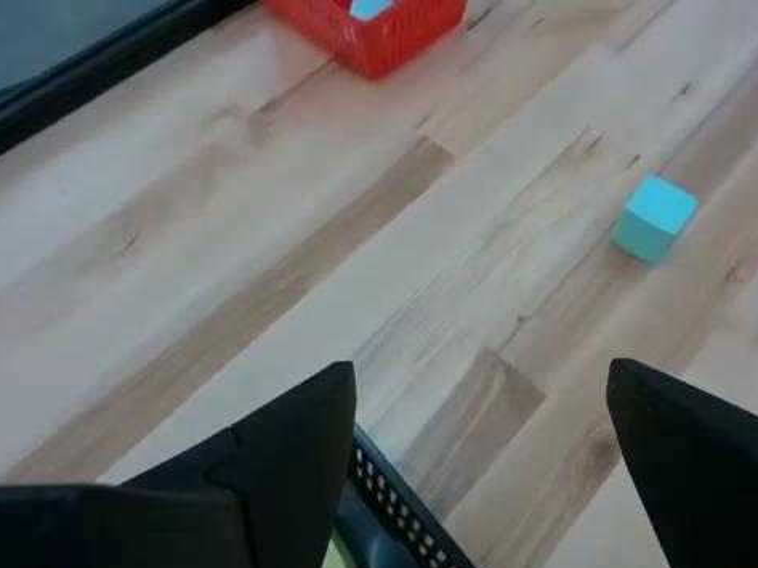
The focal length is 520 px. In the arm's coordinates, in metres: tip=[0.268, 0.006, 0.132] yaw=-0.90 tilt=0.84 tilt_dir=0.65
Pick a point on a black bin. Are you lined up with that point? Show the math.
Black bin: at (390, 498)
Spot straight below the gripper: (451, 487)
Offset right in the image ≈ -0.025 m
Offset up in the image ≈ -0.009 m
Image right, in the arm's axes = (cos(yaw), sin(yaw)) = (cos(-0.90), sin(-0.90)) = (0.622, -0.783)
Image up, in the arm's axes = (-sin(yaw), cos(yaw)) = (0.783, 0.622)
Move = offset right × image right + offset up × image up = -0.025 × (0.622, -0.783) + (-0.009) × (0.783, 0.622) = (-0.023, 0.014) m
Target = tip + move = (0.268, 0.006) + (-0.023, 0.014) = (0.245, 0.020) m
Length of the move = √((-0.023)² + 0.014²) = 0.027 m
Lined up (within 0.02 m)? 0.027 ≥ 0.02, so no
